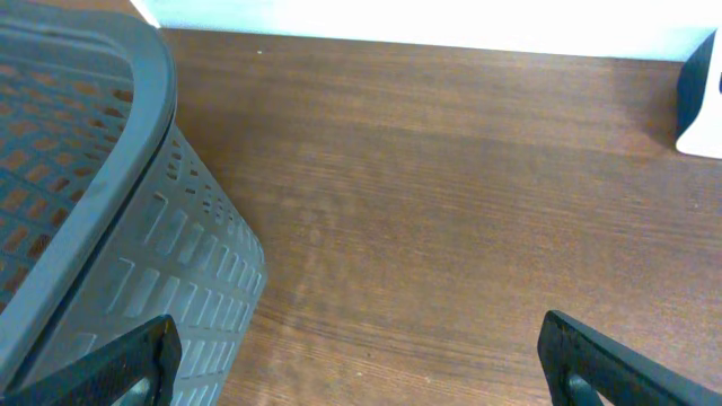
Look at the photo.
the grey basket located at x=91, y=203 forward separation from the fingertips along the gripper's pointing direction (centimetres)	5.5
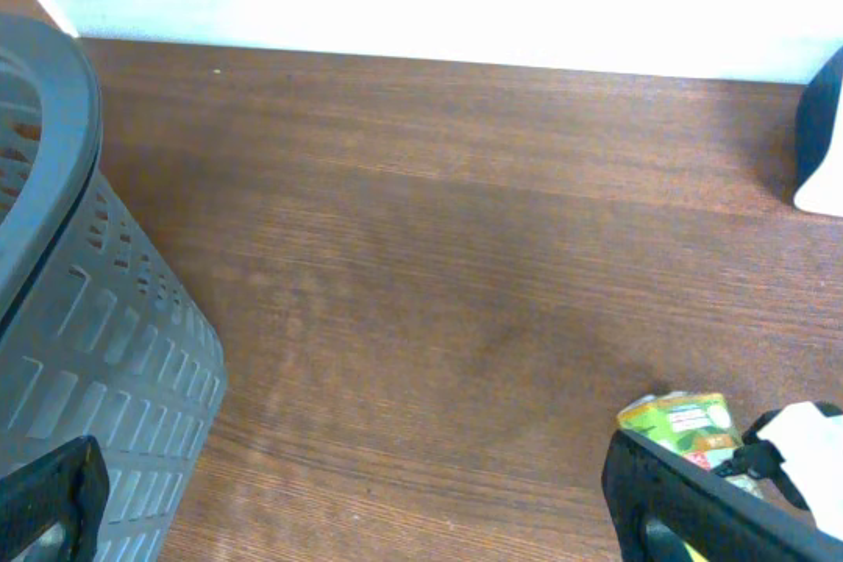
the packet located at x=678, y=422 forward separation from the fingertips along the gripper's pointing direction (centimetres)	17.8
